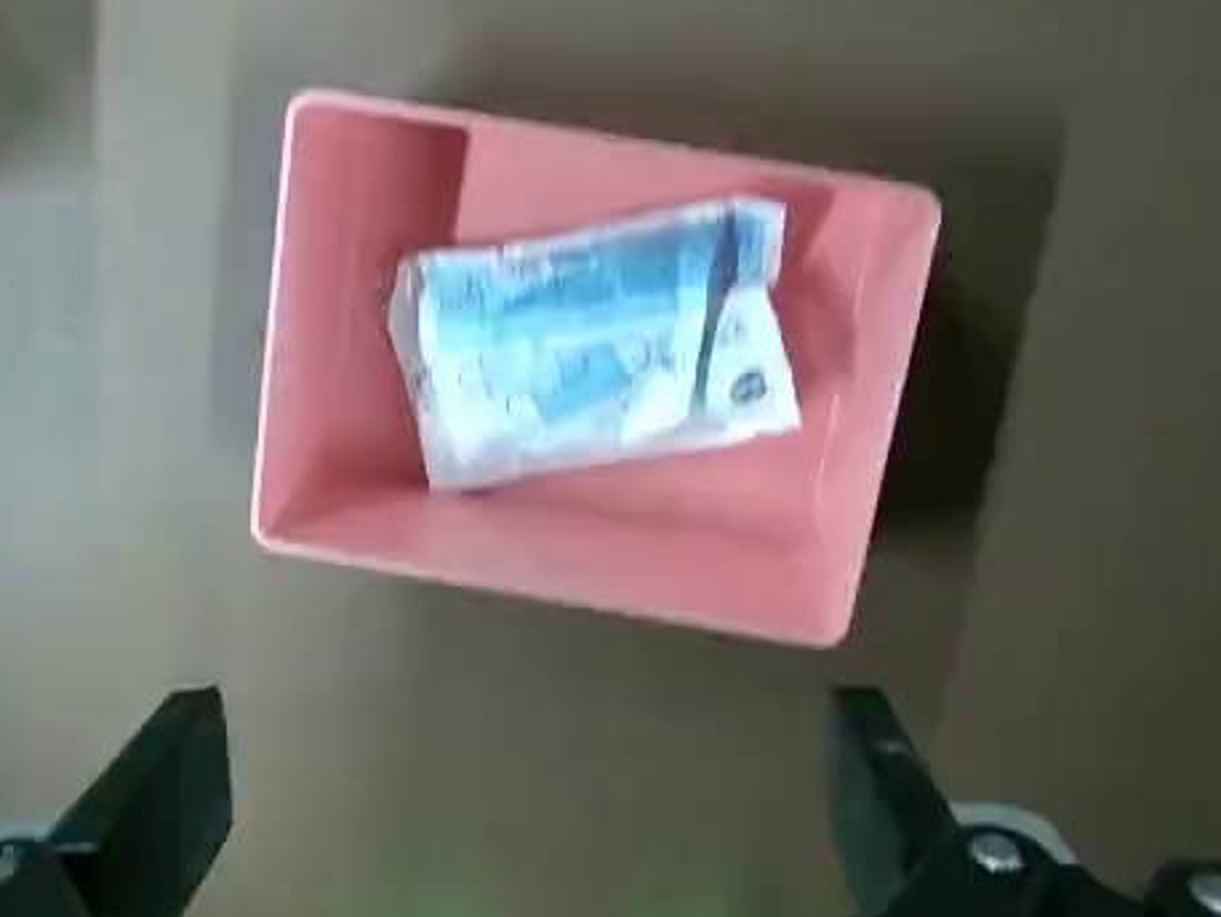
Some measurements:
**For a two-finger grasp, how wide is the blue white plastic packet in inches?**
5.4

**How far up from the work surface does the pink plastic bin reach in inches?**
3.7

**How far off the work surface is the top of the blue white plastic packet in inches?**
1.6

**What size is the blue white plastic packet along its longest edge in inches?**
8.6

